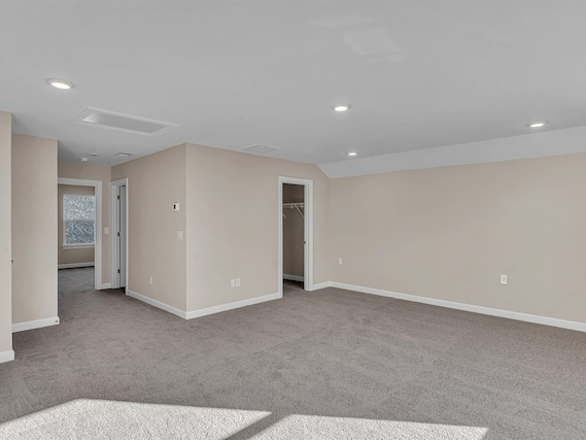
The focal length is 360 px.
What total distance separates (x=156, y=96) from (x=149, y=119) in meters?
0.74

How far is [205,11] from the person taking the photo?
1.75 metres

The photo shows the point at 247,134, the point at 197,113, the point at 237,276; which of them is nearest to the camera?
the point at 197,113

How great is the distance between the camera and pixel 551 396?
8.87ft

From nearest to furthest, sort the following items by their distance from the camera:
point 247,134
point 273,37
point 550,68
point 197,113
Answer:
point 273,37, point 550,68, point 197,113, point 247,134

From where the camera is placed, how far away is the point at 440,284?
5467 mm

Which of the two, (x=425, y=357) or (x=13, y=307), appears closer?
(x=425, y=357)

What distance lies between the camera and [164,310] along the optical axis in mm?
5217

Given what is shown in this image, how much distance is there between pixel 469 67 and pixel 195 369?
3.27 meters

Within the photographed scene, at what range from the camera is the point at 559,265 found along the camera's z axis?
14.4 ft

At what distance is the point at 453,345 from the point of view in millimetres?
3781

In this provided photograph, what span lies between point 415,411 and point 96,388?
2471mm

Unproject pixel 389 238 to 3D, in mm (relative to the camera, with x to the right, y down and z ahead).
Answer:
(1666, 318, 6088)

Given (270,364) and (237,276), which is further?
(237,276)

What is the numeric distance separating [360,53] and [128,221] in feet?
17.2

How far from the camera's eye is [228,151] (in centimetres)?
527

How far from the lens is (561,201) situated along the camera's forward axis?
4.37 m

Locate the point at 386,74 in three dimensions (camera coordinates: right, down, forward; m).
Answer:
(0.67, -1.03, 2.52)

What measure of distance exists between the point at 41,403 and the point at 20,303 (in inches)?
91.9

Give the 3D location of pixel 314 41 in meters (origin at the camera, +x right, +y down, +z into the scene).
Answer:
(0.12, -1.02, 2.04)

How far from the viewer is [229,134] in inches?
170

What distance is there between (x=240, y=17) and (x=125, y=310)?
185 inches

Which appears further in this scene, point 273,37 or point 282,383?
point 282,383
